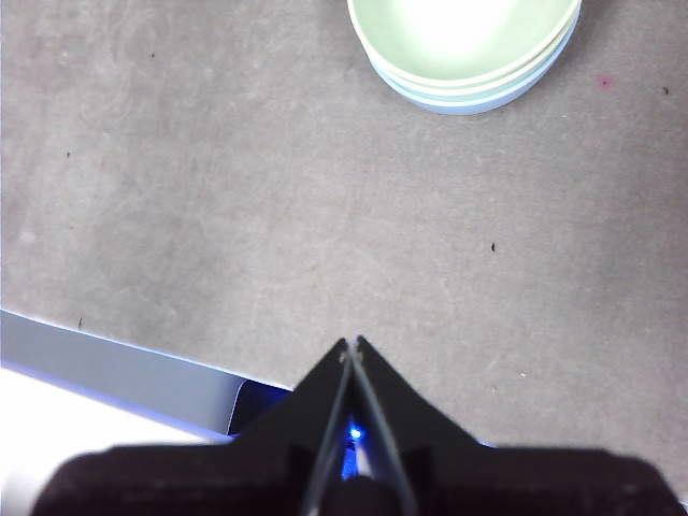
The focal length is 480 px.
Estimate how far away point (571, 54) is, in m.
0.337
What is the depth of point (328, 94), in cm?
38.7
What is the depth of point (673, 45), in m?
0.318
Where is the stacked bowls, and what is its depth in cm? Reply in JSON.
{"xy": [464, 48], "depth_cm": 35.7}
